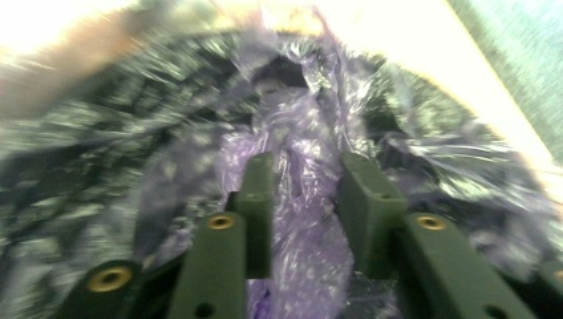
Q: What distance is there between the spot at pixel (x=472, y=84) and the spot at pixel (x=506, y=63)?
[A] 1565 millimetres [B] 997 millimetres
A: B
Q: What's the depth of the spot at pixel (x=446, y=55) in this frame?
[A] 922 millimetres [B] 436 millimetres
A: B
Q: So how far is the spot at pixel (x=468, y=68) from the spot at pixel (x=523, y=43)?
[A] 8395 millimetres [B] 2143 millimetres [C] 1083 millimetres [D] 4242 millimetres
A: C
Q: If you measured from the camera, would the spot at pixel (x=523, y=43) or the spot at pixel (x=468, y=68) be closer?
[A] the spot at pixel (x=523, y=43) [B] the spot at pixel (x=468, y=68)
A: B
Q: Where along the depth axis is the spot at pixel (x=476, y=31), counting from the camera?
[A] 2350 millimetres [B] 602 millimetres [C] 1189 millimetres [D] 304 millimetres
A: C
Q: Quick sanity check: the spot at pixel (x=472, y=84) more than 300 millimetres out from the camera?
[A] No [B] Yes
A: B
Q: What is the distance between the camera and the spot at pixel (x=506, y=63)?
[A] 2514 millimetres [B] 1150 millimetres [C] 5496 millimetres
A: B
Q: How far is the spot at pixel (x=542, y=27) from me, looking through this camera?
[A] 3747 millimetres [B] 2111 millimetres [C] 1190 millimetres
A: C
